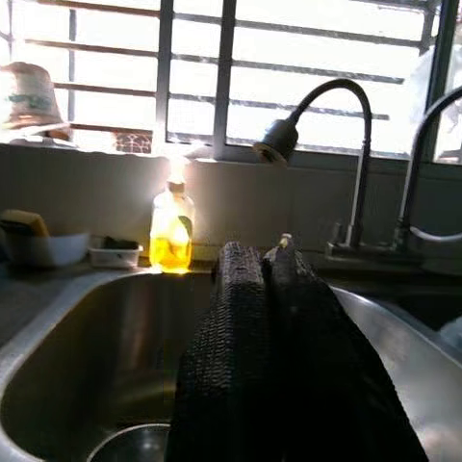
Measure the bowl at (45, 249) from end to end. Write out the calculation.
Physical size ≈ 12.2 cm
Endpoints: (5, 249), (85, 250)
Apparent size = √((85 − 5)² + (250 − 249)²) = 80 px
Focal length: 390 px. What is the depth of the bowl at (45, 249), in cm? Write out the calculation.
Depth = focal length × physical size ÷ apparent size = 390 × 12.2 ÷ 80 = 59.5 cm
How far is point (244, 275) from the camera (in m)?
0.08
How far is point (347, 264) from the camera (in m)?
0.72
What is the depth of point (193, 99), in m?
0.81
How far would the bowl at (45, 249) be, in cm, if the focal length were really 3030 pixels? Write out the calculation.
Depth = focal length × physical size ÷ apparent size = 3030 × 12.2 ÷ 80 = 462.1 cm
